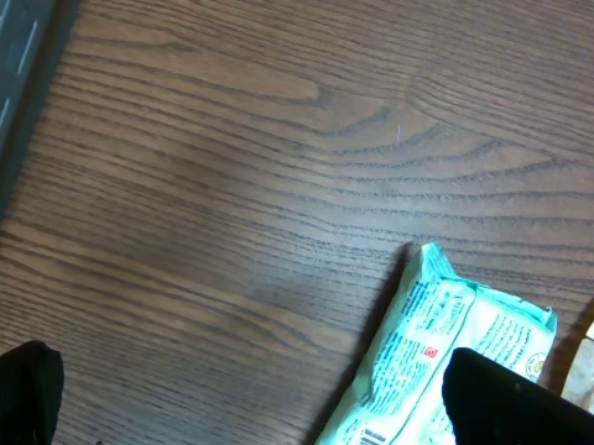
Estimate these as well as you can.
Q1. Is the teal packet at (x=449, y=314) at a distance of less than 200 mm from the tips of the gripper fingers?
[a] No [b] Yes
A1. b

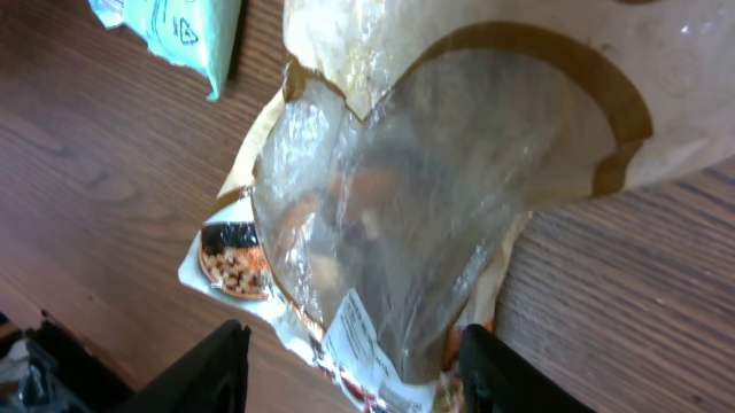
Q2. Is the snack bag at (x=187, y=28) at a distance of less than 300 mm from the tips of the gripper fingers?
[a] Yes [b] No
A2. a

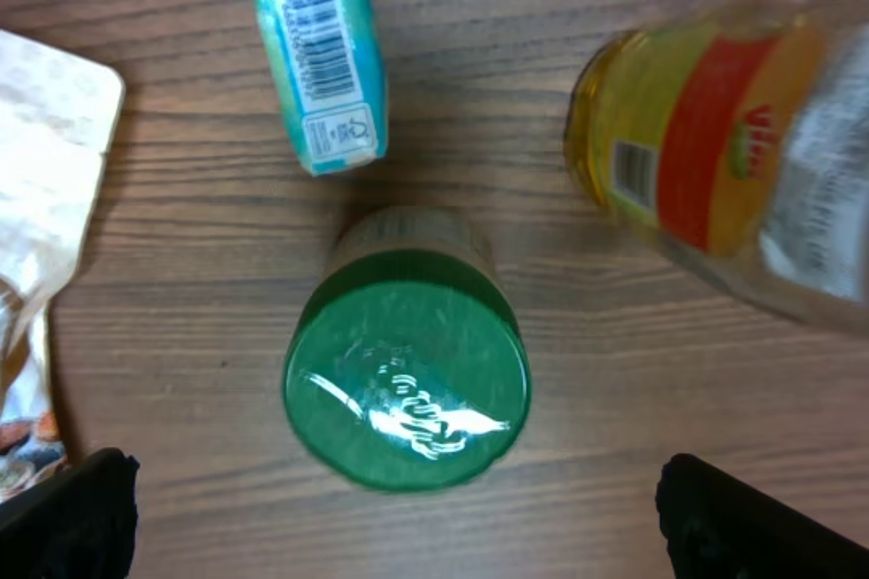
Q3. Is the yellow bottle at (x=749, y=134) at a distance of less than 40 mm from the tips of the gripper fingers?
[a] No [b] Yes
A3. a

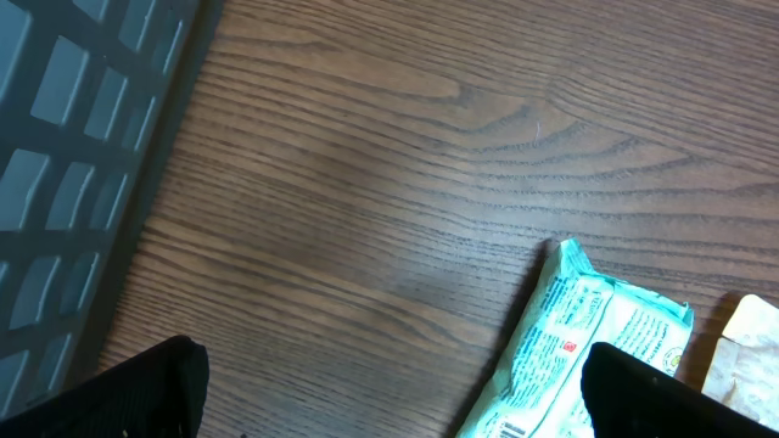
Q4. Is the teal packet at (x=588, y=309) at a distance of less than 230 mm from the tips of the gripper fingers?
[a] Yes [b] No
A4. a

